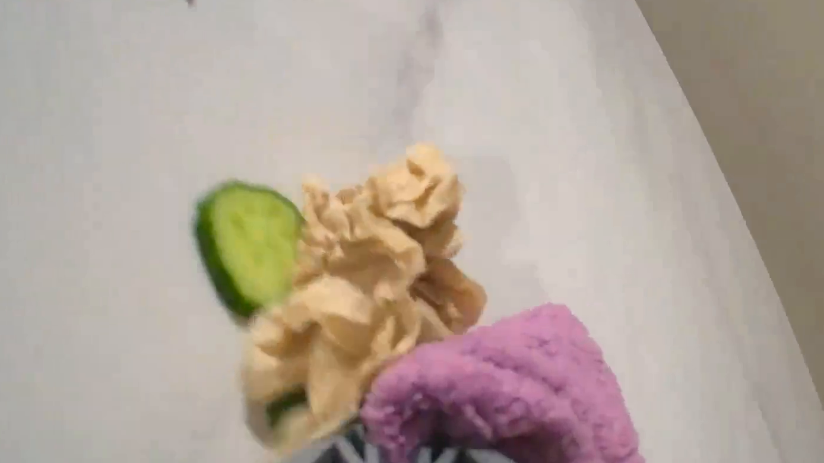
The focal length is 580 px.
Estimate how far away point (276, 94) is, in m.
0.145
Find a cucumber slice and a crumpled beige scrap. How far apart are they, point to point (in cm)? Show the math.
Cucumber slice: pixel (249, 246), depth ≈ 11.8 cm
Crumpled beige scrap: pixel (369, 287), depth ≈ 11.7 cm
Offset across the image ≈ 2.6 cm
Depth offset = 11.8 − 11.7 = 0.1 cm
Total distance = √(offset across the image² + depth offset²) = √(2.6² + 0.1²) = 2.6 cm
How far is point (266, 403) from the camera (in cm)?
11.3
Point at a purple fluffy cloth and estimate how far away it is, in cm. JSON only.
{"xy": [521, 393], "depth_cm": 10.4}
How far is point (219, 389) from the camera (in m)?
0.104
